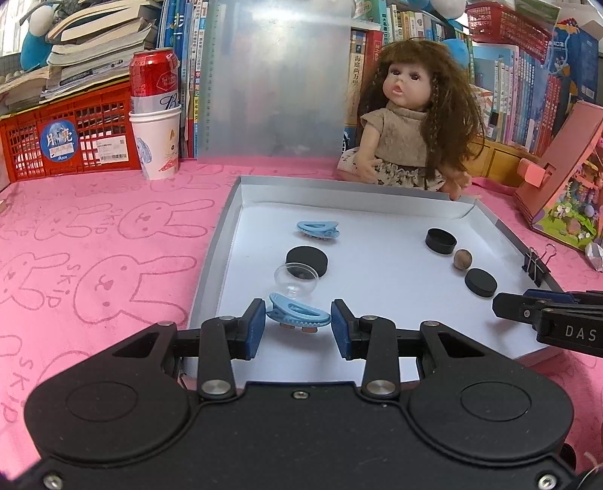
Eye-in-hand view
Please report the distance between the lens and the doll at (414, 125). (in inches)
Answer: 13.3 in
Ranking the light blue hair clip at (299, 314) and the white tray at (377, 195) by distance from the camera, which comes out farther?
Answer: the white tray
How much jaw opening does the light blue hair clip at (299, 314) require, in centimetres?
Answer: 1.5 cm
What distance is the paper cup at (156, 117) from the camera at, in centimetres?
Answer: 30.2 cm
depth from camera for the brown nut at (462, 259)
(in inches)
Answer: 9.2 in
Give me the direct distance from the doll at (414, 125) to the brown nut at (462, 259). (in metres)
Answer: 0.201 m
